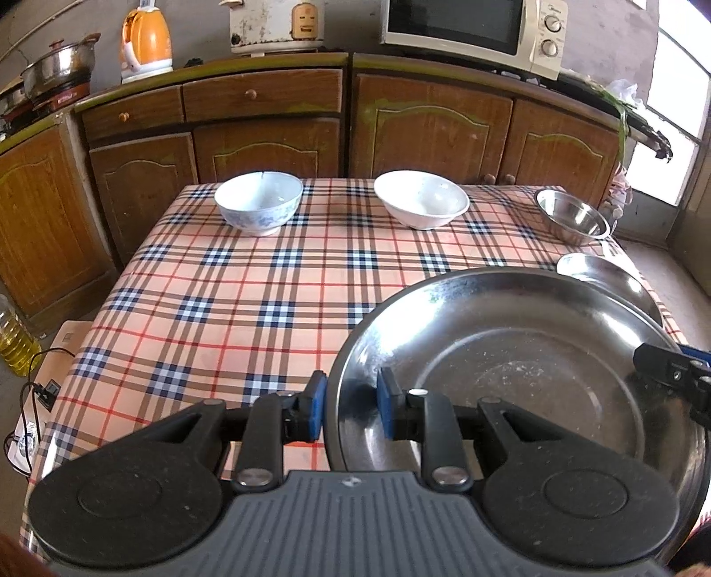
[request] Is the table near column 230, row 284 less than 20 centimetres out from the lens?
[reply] no
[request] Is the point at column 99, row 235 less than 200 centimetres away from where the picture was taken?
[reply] yes
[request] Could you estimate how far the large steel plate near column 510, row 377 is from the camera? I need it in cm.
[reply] 17.4 centimetres
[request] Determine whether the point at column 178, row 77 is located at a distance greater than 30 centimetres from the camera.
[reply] yes
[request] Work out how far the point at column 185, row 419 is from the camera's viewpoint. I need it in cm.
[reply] 8.1 centimetres
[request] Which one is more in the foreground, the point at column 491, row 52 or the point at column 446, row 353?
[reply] the point at column 446, row 353
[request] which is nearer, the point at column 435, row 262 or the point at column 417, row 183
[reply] the point at column 435, row 262
